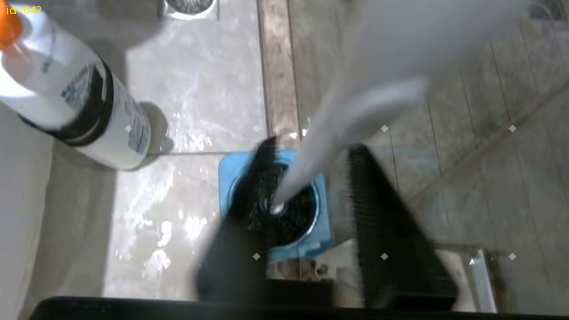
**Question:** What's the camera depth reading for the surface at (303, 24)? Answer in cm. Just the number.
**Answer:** 48.3

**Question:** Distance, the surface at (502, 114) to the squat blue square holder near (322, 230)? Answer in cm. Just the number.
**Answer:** 49.3

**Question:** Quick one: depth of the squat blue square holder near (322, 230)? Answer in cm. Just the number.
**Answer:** 25.9

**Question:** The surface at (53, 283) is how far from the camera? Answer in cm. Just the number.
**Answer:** 36.7

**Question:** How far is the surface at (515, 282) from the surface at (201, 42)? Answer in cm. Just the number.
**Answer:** 65.1

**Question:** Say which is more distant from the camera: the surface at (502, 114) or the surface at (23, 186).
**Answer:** surface at (502, 114)

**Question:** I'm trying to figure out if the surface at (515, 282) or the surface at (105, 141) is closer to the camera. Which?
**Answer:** surface at (105, 141)

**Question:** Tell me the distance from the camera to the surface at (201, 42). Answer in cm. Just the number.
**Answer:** 48.2

